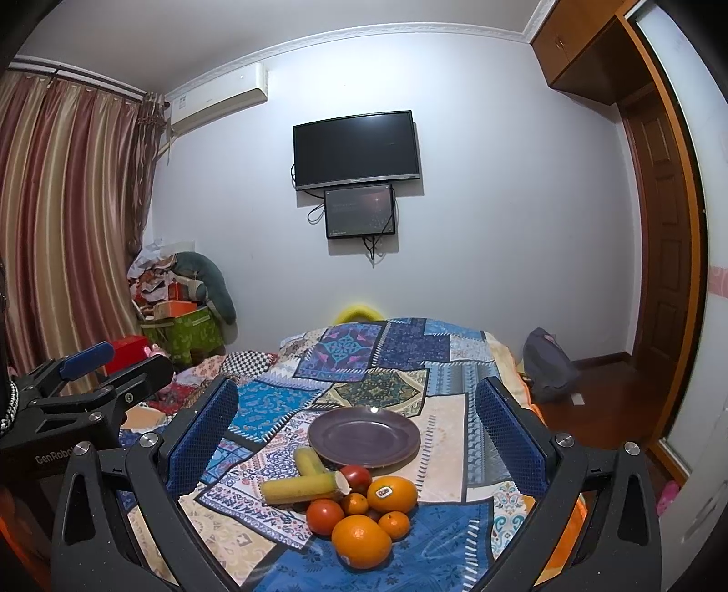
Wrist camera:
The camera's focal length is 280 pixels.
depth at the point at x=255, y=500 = 0.28 m.
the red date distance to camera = Not in the image.
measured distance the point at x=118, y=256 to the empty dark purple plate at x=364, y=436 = 1.94 m.
